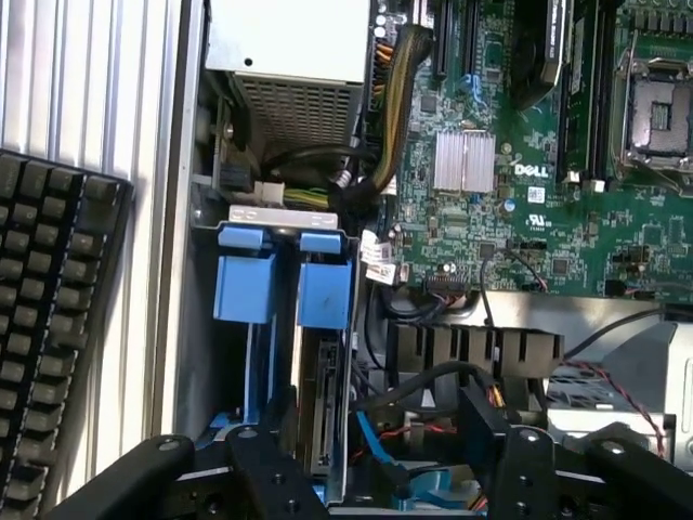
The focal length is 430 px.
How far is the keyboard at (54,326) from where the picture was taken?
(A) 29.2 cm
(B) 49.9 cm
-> (A)
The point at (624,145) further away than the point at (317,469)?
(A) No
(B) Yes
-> (B)
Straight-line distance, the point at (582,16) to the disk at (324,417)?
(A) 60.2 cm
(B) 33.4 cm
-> (B)
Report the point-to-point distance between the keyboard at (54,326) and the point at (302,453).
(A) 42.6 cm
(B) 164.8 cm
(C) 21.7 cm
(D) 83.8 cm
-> (C)
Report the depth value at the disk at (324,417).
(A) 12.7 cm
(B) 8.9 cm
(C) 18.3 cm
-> (C)
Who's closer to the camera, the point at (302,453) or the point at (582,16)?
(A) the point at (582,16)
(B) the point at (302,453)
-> (B)
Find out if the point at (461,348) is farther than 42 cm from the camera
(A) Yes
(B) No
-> (B)
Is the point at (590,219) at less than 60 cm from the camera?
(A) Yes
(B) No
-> (A)
